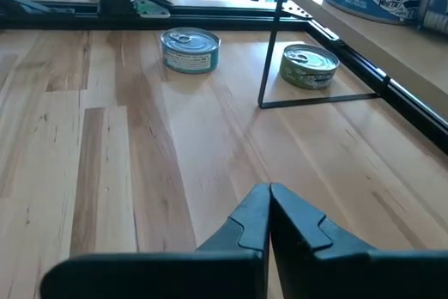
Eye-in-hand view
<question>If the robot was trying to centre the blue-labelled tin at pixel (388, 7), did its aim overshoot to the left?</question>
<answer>Yes.</answer>
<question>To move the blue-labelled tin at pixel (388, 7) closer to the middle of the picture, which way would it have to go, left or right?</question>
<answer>Left.</answer>
